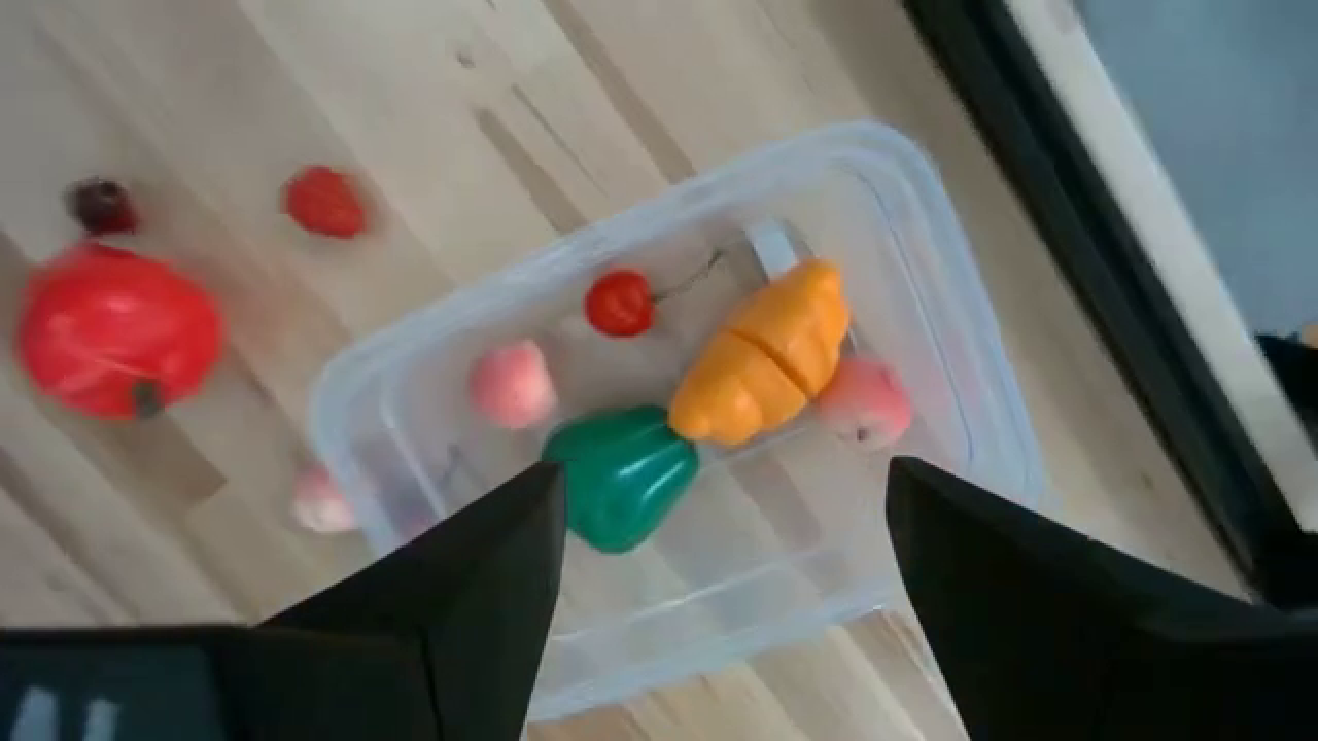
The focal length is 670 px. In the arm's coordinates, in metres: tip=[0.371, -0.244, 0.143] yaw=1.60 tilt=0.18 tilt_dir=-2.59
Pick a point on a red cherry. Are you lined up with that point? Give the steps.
Red cherry: at (616, 303)
Spot straight below the gripper: (736, 363)
Offset right in the picture ≈ -0.041 m
Offset up in the picture ≈ 0.016 m
Picture right, in the arm's axes = (cos(yaw), sin(yaw)) = (cos(1.60), sin(1.60)) = (-0.029, 1.000)
Picture up, in the arm's axes = (-sin(yaw), cos(yaw)) = (-1.000, -0.029)
Move = offset right × picture right + offset up × picture up = -0.041 × (-0.029, 1.000) + 0.016 × (-1.000, -0.029) = (-0.015, -0.041) m
New position = tip + move = (0.371, -0.244) + (-0.015, -0.041) = (0.356, -0.285) m
Distance to move = √((-0.015)² + (-0.041)²) = 0.044 m
Lined up (within 0.02 m)? 0.044 ≥ 0.02, so no
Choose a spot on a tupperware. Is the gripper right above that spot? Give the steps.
Tupperware: at (752, 540)
Spot straight below the gripper: (736, 363)
Offset right in the picture ≈ 0.009 m
Offset up in the picture ≈ -0.082 m
Picture right, in the arm's axes = (cos(yaw), sin(yaw)) = (cos(1.60), sin(1.60)) = (-0.029, 1.000)
Picture up, in the arm's axes = (-sin(yaw), cos(yaw)) = (-1.000, -0.029)
Move = offset right × picture right + offset up × picture up = 0.009 × (-0.029, 1.000) + (-0.082) × (-1.000, -0.029) = (0.082, 0.011) m
New position = tip + move = (0.371, -0.244) + (0.082, 0.011) = (0.453, -0.233) m
Distance to move = √(0.082² + 0.011²) = 0.083 m
Lined up (within 0.02 m)? 0.083 ≥ 0.02, so no
